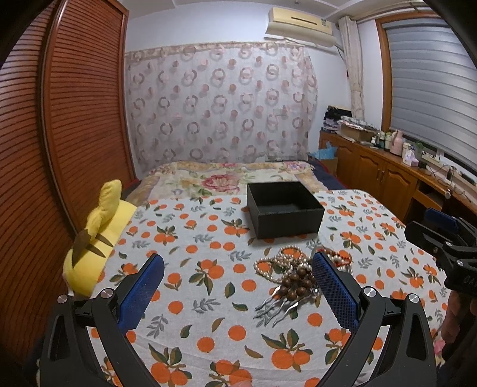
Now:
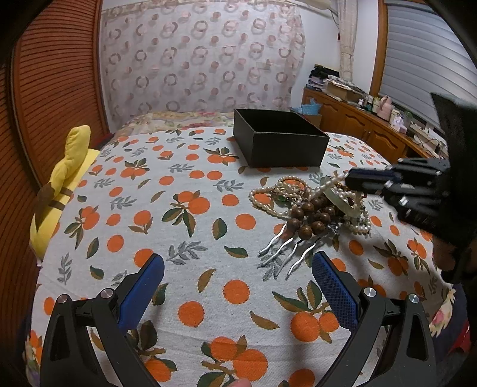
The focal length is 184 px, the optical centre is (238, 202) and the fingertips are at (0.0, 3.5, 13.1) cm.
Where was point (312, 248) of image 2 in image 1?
[296, 305]
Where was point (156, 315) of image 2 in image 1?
[183, 344]
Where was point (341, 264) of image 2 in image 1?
[319, 318]
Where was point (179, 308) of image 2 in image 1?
[198, 341]
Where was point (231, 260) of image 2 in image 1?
[235, 312]
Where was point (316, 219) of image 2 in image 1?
[300, 285]
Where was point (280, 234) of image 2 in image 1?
[273, 295]
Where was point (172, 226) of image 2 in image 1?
[196, 287]
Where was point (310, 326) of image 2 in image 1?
[286, 359]
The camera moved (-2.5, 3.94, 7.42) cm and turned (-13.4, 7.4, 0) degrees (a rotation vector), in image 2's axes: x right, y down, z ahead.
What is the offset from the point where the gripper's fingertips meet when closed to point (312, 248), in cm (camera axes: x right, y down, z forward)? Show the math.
In image 1: (296, 305)
Lens distortion: too large to triangulate
Estimated depth ≈ 17.0 cm
Right of the camera ≈ 7.5 cm
Down from the camera ≈ 4.6 cm
Offset = (right, down, depth) − fingertips = (7.5, 4.6, 17.0) − (0.0, 3.5, 13.1) = (7.5, 1.1, 3.9) cm
If I closed now, would that point be between the fingertips? no
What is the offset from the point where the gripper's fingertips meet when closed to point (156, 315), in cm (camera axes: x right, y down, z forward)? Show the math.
In image 1: (183, 344)
Lens distortion: too large to triangulate
Estimated depth ≈ 11.2 cm
Right of the camera ≈ -6.3 cm
Down from the camera ≈ 8.7 cm
Offset = (right, down, depth) − fingertips = (-6.3, 8.7, 11.2) − (0.0, 3.5, 13.1) = (-6.3, 5.2, -1.9) cm
If I closed now, would that point be between the fingertips? no
